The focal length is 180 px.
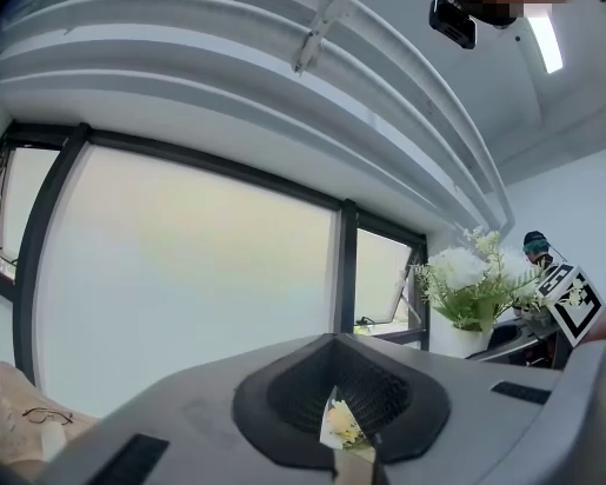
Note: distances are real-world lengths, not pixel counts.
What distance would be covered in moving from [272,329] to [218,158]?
871 mm

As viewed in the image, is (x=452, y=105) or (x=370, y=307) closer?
(x=452, y=105)

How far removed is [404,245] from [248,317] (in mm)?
1378

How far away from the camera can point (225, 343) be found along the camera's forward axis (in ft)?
2.297

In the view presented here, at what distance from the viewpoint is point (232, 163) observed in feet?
2.781

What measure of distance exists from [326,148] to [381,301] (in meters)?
1.239

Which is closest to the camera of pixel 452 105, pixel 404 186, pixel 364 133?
pixel 452 105

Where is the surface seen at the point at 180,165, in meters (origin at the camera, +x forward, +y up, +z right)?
(0.789, 0.384, -0.622)

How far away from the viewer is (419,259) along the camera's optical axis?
1356 mm

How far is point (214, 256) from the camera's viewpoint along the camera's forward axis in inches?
30.61

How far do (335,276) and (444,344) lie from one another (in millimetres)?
1064

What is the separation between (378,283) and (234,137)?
1.344 metres

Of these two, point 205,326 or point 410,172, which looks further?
point 410,172

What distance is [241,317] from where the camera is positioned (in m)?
0.761

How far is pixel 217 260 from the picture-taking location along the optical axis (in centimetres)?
77.7

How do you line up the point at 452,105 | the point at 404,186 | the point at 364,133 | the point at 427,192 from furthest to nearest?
the point at 427,192
the point at 404,186
the point at 364,133
the point at 452,105

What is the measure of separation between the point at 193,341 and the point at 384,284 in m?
1.340

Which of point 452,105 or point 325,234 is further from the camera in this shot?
point 325,234

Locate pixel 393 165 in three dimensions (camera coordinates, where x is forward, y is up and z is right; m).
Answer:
(0.995, 0.502, 0.565)

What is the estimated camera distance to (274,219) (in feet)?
3.086

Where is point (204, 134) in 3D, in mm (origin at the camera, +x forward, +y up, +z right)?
(686, 470, -446)

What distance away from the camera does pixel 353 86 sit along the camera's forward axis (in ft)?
1.909

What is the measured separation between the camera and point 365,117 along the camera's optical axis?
29.80 inches
